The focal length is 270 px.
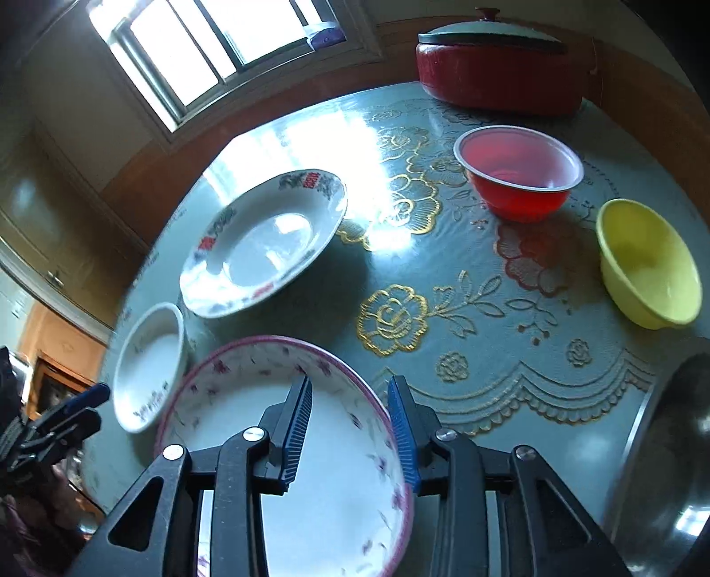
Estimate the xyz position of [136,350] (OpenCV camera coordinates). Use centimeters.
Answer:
(-27.4, 5.2, 27.0)

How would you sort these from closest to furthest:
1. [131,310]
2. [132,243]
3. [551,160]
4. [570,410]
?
1. [570,410]
2. [551,160]
3. [131,310]
4. [132,243]

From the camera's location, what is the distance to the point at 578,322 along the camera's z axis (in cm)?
14.1

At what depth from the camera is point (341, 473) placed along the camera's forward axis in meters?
0.14

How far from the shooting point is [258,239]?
0.30 meters

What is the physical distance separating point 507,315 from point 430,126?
32.3cm

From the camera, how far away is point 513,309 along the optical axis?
0.542ft

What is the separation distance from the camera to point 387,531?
108 millimetres

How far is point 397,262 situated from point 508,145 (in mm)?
159

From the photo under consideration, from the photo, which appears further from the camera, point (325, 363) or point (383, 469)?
point (325, 363)

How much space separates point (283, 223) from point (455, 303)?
0.685 ft

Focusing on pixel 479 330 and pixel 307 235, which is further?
pixel 307 235

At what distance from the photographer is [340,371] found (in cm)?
16.1

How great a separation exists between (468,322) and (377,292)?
0.239 ft

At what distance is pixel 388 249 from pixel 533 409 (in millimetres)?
168

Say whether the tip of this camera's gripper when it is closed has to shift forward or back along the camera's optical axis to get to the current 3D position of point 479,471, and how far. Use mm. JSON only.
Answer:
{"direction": "back", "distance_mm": 72}

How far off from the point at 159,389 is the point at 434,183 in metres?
0.36

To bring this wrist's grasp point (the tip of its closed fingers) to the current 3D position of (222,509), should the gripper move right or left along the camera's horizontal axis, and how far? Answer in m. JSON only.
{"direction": "left", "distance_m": 0.030}

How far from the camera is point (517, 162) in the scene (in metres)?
0.19

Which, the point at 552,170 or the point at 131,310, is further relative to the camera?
the point at 131,310

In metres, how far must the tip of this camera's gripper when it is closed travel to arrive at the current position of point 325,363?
0.04

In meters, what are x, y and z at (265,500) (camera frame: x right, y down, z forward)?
(-0.057, 0.128, 0.145)

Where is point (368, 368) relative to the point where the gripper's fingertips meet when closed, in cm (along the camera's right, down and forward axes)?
(1.1, 0.3, 5.3)

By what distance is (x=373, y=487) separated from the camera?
128 mm

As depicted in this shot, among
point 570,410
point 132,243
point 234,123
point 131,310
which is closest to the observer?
point 570,410

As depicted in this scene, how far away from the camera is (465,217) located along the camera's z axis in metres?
0.22

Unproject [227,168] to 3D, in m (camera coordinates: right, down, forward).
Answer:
(-0.280, -0.324, 0.522)
